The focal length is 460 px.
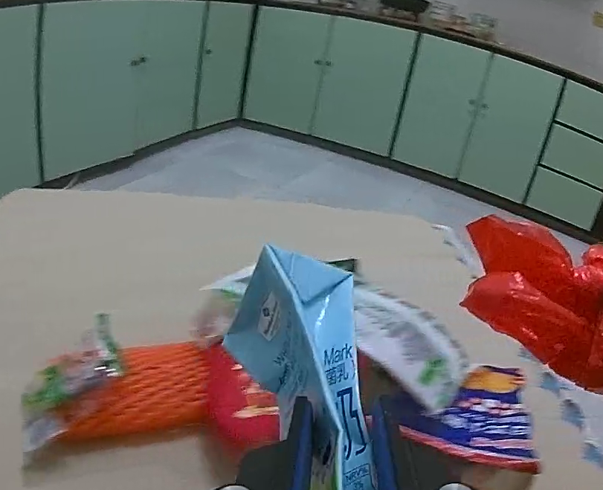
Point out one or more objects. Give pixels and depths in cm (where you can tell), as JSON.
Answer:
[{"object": "orange foam net", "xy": [149, 388]}, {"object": "bag", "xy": [551, 314], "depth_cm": 13.1}, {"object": "red cup", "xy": [239, 403], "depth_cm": 21.1}, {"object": "blue milk carton", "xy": [302, 351], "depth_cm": 12.3}]

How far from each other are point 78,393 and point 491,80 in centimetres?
213.0

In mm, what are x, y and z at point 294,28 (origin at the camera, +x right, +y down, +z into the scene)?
(-60, -1166, 2260)

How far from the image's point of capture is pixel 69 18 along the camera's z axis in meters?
1.349

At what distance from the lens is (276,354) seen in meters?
0.135

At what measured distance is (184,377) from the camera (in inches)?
10.19

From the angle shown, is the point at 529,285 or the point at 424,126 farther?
the point at 424,126

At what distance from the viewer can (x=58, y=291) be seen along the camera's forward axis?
1.117 ft

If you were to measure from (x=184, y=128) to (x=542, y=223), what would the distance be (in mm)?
1838

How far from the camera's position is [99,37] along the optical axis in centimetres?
151.0

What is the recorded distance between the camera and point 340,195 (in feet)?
6.279

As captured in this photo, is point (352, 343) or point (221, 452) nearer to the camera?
point (352, 343)

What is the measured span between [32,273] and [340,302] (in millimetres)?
333

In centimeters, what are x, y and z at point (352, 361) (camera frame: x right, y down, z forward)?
(1.4, 3.2, 12.0)

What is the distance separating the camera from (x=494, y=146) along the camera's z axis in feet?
6.609

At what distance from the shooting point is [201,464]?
0.230 metres

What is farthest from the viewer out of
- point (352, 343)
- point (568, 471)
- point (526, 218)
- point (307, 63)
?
point (307, 63)

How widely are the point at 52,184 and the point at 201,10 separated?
1.055 metres
